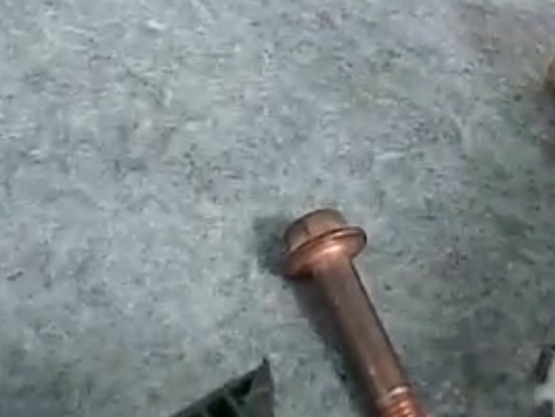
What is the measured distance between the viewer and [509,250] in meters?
0.264

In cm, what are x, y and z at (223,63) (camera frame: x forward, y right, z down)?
(28.1, -1.6, -4.2)

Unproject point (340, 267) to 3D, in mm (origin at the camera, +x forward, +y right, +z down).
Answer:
(226, 15, 14)

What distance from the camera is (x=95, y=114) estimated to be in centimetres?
25.3

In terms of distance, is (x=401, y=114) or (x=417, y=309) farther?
(x=401, y=114)

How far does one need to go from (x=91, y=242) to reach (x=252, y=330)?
4.3 cm

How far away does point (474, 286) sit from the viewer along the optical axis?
0.823 ft

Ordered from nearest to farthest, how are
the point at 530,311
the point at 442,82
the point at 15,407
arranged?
the point at 15,407
the point at 530,311
the point at 442,82

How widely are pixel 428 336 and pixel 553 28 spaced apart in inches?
6.53

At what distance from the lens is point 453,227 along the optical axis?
0.864 feet

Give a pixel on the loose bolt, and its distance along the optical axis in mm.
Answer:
(371, 361), 215 mm

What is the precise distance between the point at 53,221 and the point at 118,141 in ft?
0.106

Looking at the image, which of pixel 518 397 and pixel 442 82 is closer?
pixel 518 397

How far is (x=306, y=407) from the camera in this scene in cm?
21.1

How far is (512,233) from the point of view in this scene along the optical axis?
0.882 feet

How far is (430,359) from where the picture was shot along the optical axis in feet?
0.754

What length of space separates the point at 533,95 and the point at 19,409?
0.665ft

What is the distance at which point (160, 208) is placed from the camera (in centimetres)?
23.7
